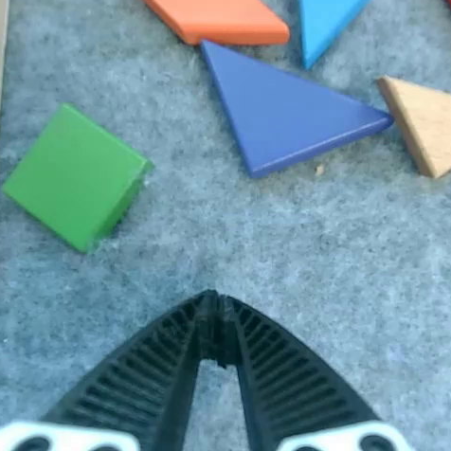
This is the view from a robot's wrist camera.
Q: With the gripper opened to 1.6 centimetres, will the green square at (77, 176) fit between the fingers?
A: Yes
B: No
A: B
